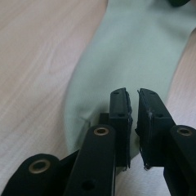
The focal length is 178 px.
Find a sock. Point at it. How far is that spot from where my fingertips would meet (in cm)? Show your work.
Where the fingertips would meet: pixel (131, 110), depth ≈ 11.4 cm
Sock: pixel (135, 52), depth ≈ 13.7 cm
Forward = object depth - fingertip depth = 13.7 - 11.4 = 2.3 cm
Right of the fingertips ≈ 0.5 cm
Down from the fingertips ≈ -4.3 cm
Total distance = √(forward² + right² + down²) = √(2.3² + 0.5² + (-4.3)²) = 4.9 cm
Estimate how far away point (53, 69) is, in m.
0.13
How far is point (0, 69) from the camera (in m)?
0.13
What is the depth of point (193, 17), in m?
0.17
